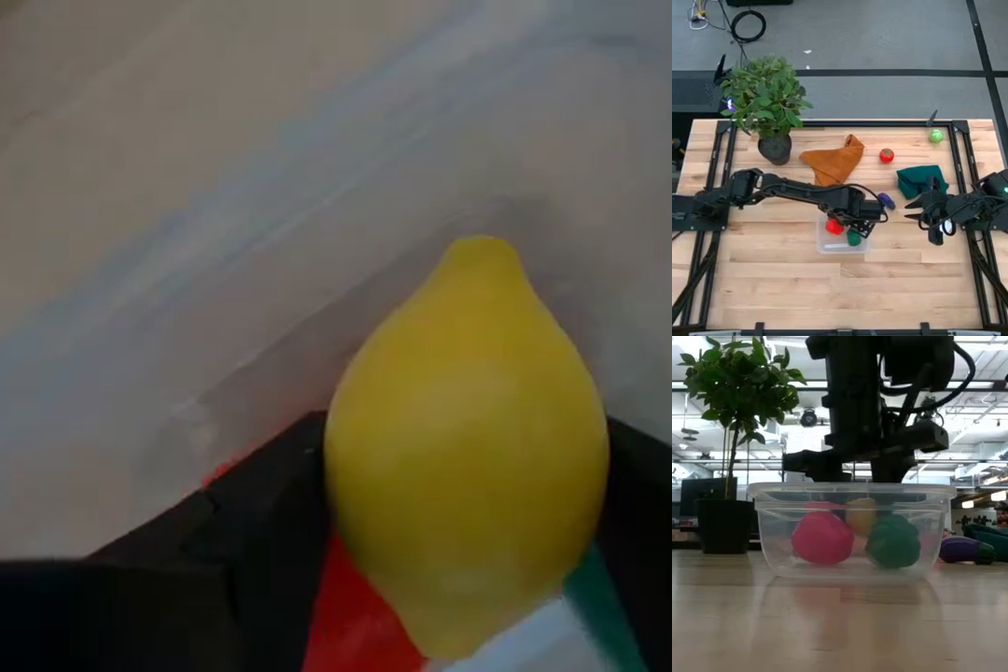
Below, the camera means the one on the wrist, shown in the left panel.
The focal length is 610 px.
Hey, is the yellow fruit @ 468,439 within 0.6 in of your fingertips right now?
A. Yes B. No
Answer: B.
